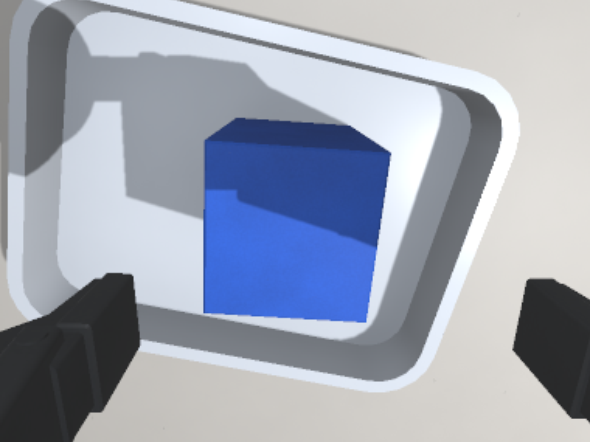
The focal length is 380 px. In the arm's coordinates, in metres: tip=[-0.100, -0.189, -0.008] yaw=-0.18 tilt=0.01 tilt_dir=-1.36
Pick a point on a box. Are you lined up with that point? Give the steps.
Box: pixel (291, 219)
Spot straight below the gripper: (316, 248)
Offset right in the picture ≈ -0.008 m
Offset up in the picture ≈ 0.010 m
Picture right, in the arm's axes = (cos(yaw), sin(yaw)) = (cos(-0.18), sin(-0.18)) = (0.984, -0.179)
Picture up, in the arm's axes = (-sin(yaw), cos(yaw)) = (0.179, 0.984)
Move = offset right * picture right + offset up * picture up = -0.008 * (0.984, -0.179) + 0.010 * (0.179, 0.984) = (-0.006, 0.011) m
Target = tip + move = (-0.100, -0.189) + (-0.006, 0.011) = (-0.106, -0.178) m
Distance to move = sqrt((-0.006)^2 + 0.011^2) = 0.013 m
Lined up (within 0.02 m)? 0.013 < 0.02, so yes
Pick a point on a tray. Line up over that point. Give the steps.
Tray: pixel (140, 172)
Spot straight below the gripper: (316, 248)
Offset right in the picture ≈ -0.085 m
Offset up in the picture ≈ 0.006 m
Picture right, in the arm's axes = (cos(yaw), sin(yaw)) = (cos(-0.18), sin(-0.18)) = (0.984, -0.179)
Picture up, in the arm's axes = (-sin(yaw), cos(yaw)) = (0.179, 0.984)
Move = offset right * picture right + offset up * picture up = -0.085 * (0.984, -0.179) + 0.006 * (0.179, 0.984) = (-0.083, 0.021) m
Target = tip + move = (-0.100, -0.189) + (-0.083, 0.021) = (-0.183, -0.168) m
Distance to move = sqrt((-0.083)^2 + 0.021^2) = 0.086 m
Lined up before moving (within 0.02 m)? 0.086 >= 0.02, so no
